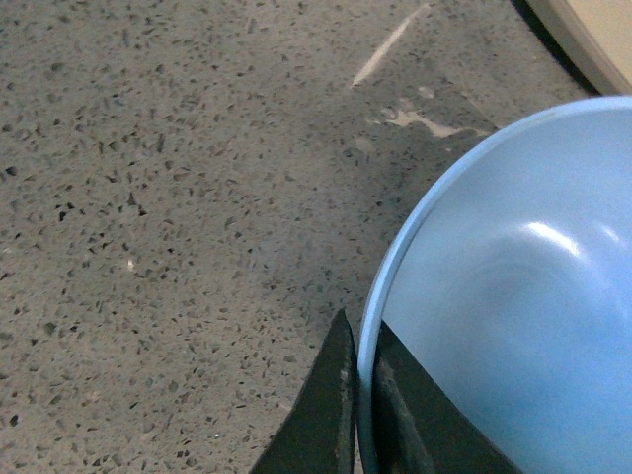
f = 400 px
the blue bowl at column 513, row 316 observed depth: 13.3 cm
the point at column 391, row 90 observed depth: 15.2 cm
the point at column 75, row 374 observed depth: 11.3 cm
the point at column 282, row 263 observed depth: 13.6 cm
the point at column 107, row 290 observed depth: 11.7 cm
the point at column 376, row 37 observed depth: 15.2 cm
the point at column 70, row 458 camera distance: 11.0 cm
